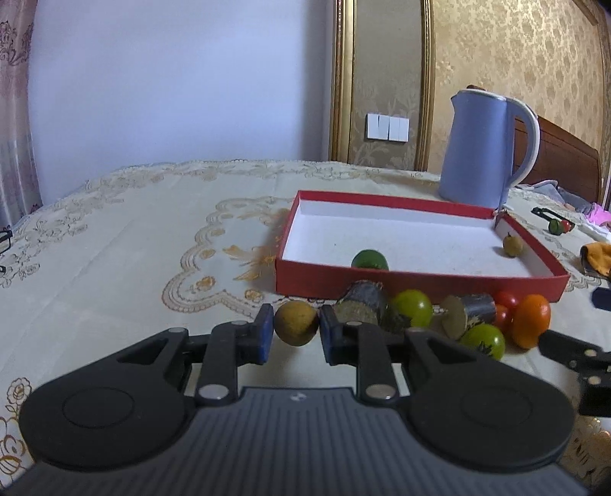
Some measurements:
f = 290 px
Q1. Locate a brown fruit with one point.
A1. (296,322)

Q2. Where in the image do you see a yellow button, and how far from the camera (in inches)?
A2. no yellow button visible

